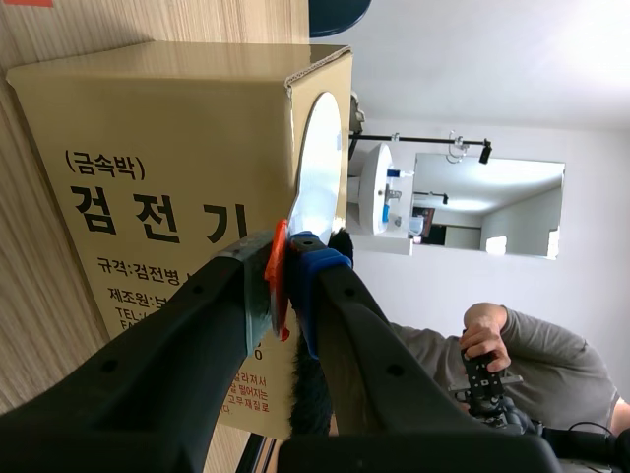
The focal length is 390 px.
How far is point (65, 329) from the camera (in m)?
0.17
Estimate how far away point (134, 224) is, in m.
0.14
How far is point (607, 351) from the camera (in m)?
2.14
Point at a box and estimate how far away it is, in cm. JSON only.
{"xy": [169, 142], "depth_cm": 12.3}
